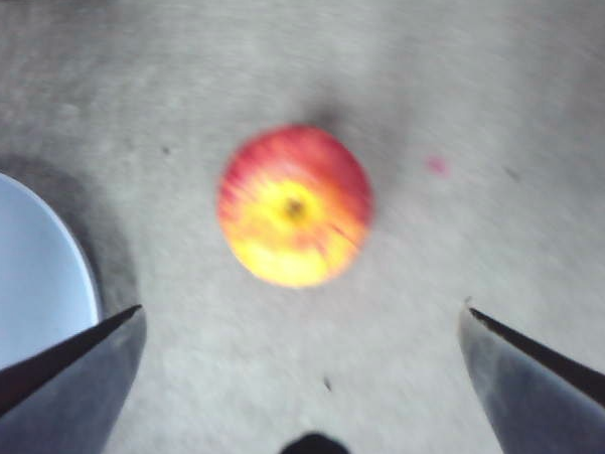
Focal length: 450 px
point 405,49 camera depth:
249 millimetres
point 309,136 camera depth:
201 millimetres
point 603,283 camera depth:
226 millimetres
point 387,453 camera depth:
251 millimetres
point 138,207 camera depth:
287 millimetres
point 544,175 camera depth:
232 millimetres
